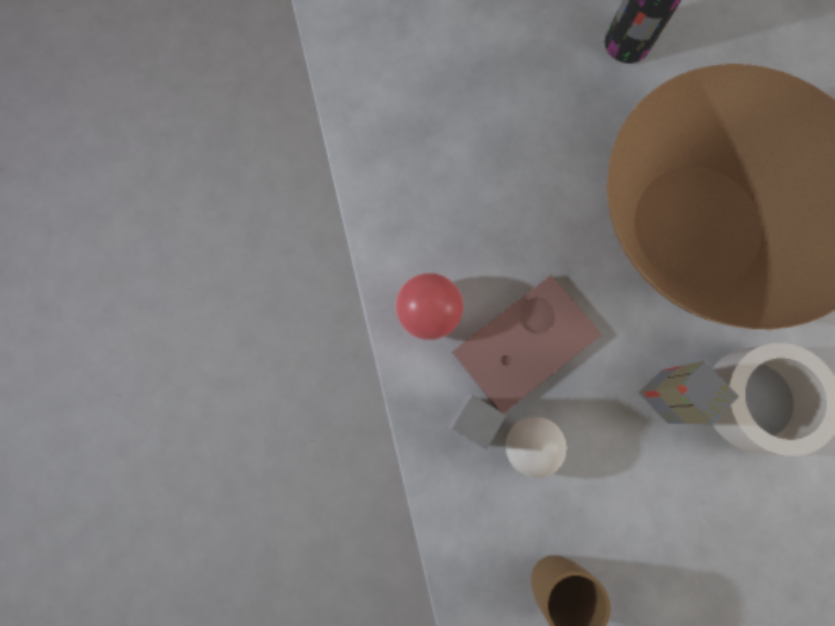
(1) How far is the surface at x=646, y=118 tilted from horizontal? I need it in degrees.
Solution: 63°
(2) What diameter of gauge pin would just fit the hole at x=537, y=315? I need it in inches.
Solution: 1.5 inches
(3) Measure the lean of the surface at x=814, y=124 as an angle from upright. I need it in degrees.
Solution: 26°
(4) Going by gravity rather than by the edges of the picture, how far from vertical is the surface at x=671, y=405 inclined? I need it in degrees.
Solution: 0°
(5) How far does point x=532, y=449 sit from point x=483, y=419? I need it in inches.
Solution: 2.5 inches
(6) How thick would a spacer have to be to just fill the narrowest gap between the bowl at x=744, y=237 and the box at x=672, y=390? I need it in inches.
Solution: 1.4 inches
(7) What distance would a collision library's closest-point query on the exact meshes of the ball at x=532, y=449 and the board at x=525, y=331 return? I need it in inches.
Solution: 0.7 inches
